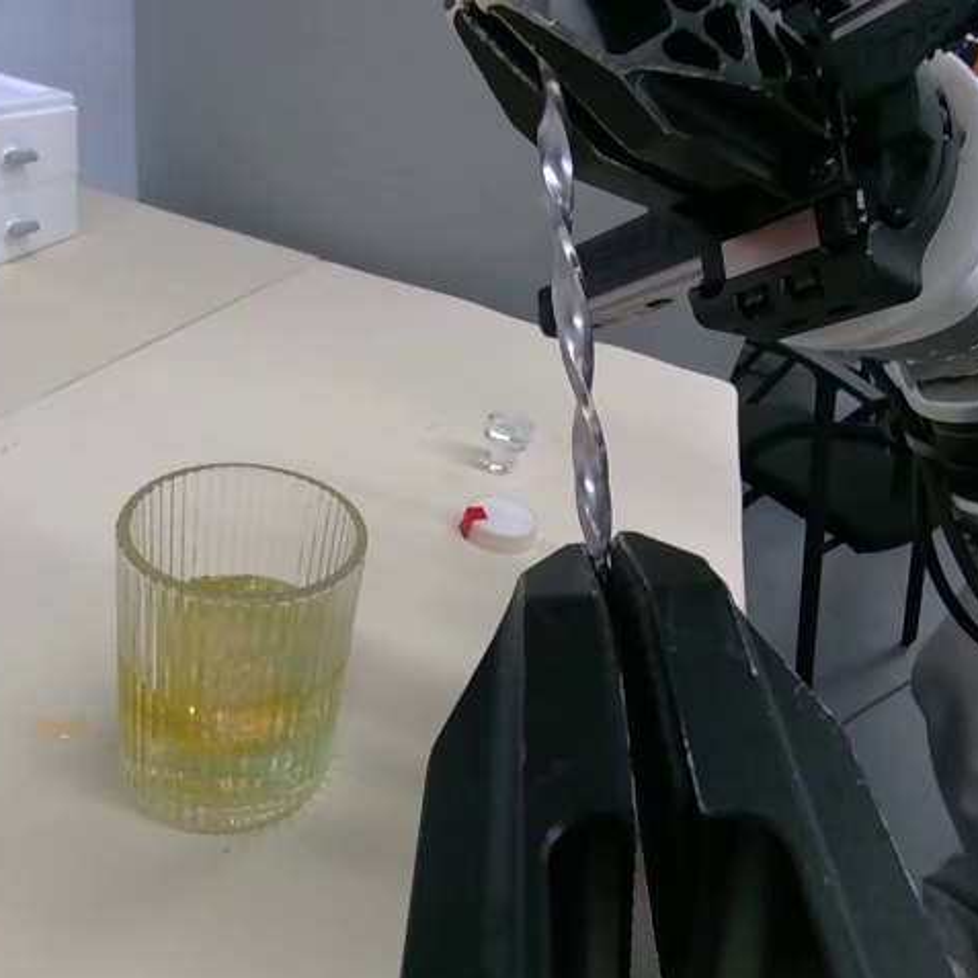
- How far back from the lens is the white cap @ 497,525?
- Roughly 42cm
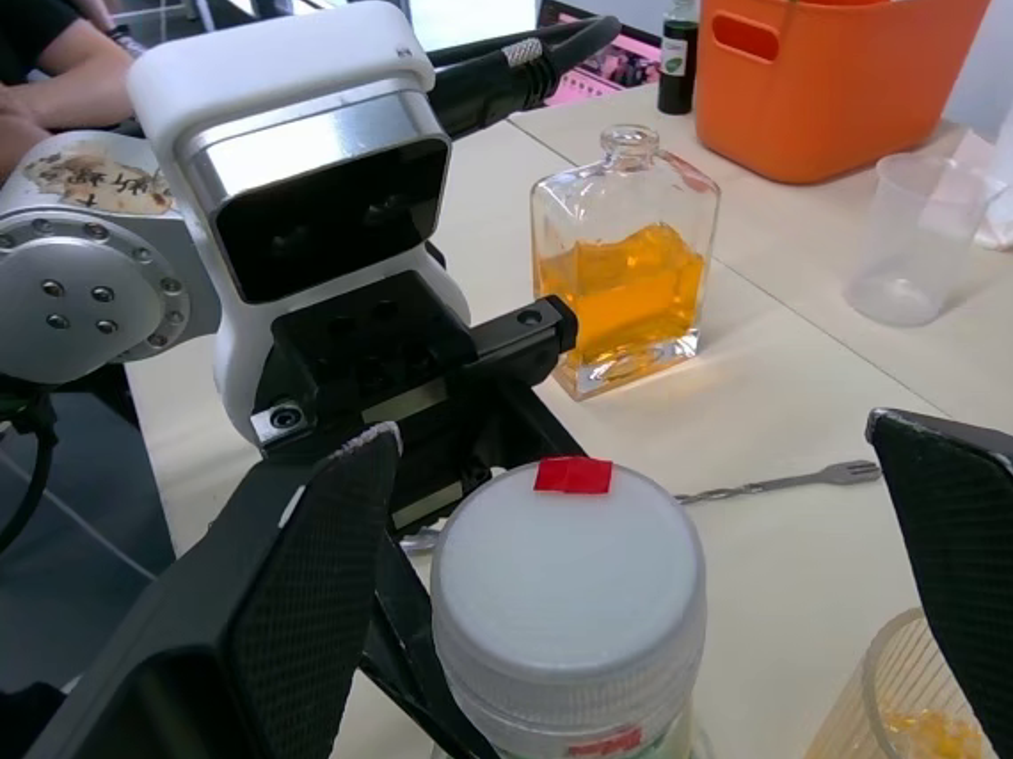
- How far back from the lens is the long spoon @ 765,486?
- Roughly 36cm
